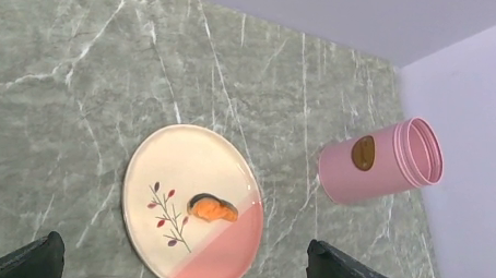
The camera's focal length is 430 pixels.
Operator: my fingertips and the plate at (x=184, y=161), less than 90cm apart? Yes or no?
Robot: Yes.
